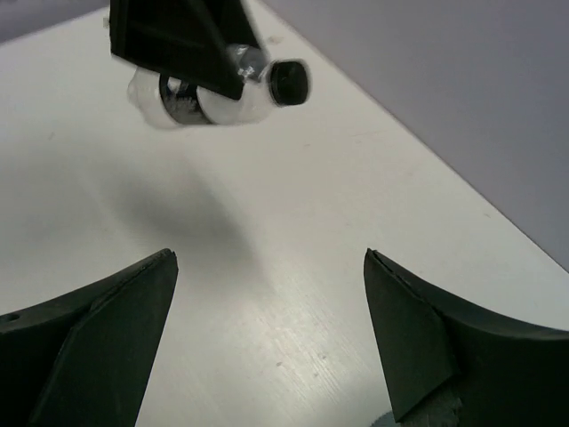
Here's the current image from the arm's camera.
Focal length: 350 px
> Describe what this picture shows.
A small clear bottle with a black cap is held by a dark gripper above a pale surface, with two more dark gripper fingers at the bottom of the view.
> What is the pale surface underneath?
The pale surface is under the clear container with the black cap.
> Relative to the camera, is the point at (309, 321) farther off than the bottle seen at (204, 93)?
yes
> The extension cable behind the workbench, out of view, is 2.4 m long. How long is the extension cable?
The extension cable is 2.4 m long.
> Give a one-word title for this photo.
Handover
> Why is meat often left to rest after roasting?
Resting lets the juices settle back through the meat, so less runs out when it is cut.
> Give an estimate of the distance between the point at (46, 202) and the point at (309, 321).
42 cm
